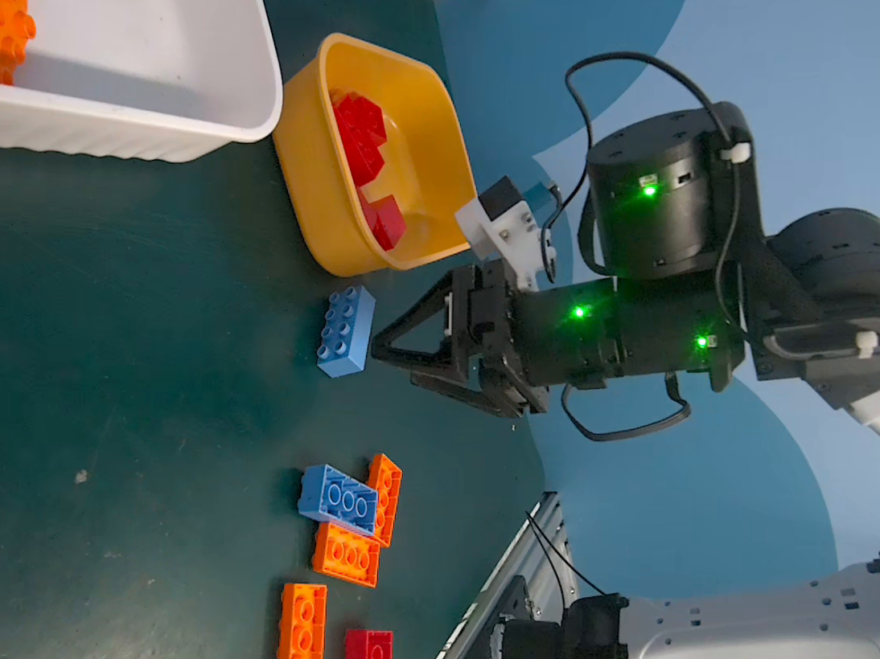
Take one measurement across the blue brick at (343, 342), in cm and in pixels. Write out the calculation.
True size ≈ 6.6 cm
Edge pixels: (337, 376), (354, 286)
Size in the image = √((354 - 337)² + (376 - 286)²) = 92 px
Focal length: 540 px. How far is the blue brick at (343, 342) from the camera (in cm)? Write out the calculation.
Depth = focal length × true size / size in the image = 540 × 6.6 / 92 = 38.7 cm
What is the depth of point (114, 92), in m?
0.297
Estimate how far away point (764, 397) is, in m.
0.672
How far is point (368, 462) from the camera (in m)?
0.438
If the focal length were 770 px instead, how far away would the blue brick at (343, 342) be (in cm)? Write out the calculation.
Depth = focal length × true size / size in the image = 770 × 6.6 / 92 = 55.2 cm
